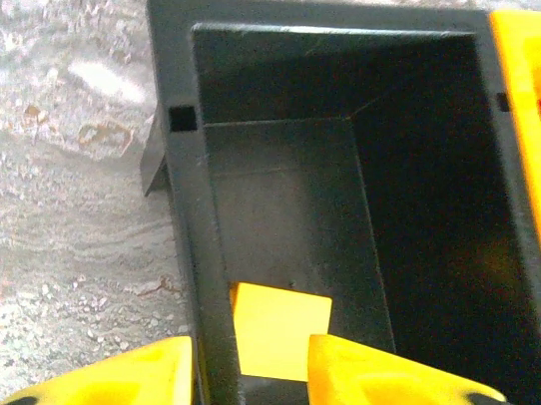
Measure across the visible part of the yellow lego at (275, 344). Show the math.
Actual size: about 3.2 cm
Edge pixels: (271, 378), (282, 289)
Size in pixels = sqrt((282 - 271)^2 + (378 - 289)^2) = 90 px
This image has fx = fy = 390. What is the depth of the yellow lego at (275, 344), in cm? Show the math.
Distance = focal length * actual size / size in pixels = 390 * 3.2 / 90 = 13.9 cm
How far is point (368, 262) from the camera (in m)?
0.191
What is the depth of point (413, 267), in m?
0.169
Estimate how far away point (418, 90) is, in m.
0.155
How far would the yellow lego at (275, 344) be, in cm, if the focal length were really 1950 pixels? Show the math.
Distance = focal length * actual size / size in pixels = 1950 * 3.2 / 90 = 69.3 cm
